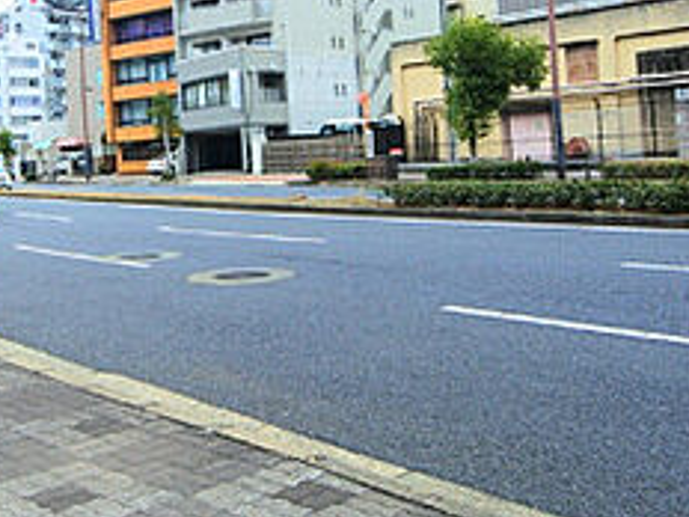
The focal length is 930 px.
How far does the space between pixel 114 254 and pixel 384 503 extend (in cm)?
1121

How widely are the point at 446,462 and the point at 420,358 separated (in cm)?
217

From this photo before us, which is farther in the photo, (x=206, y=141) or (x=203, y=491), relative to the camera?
(x=206, y=141)

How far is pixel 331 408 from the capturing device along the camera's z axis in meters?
5.97

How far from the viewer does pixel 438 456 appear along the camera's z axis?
5.13 m

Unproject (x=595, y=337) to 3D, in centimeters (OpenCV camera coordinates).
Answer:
(182, 55, 778)

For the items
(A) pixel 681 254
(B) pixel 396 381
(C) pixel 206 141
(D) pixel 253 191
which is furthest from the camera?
(C) pixel 206 141

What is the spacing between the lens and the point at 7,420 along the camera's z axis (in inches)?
218

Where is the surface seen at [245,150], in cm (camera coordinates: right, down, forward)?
(-605, -656, 5611)

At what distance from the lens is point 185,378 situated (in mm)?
6768

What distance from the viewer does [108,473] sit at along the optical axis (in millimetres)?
4635

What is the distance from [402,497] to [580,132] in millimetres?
37102

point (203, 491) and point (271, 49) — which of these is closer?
point (203, 491)

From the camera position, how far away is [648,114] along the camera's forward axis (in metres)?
38.5

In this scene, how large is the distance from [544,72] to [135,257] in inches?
1076

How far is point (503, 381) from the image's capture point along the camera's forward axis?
651 centimetres

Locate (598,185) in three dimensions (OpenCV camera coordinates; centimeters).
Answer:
(441, -140, 1814)

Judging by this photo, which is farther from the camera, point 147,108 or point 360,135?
point 147,108

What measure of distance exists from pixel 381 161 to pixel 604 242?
23.8m

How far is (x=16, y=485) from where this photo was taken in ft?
14.5

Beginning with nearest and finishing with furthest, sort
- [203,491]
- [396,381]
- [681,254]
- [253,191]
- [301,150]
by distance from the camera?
[203,491] → [396,381] → [681,254] → [253,191] → [301,150]

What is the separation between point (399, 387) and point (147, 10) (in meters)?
62.3

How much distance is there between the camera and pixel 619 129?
39131mm
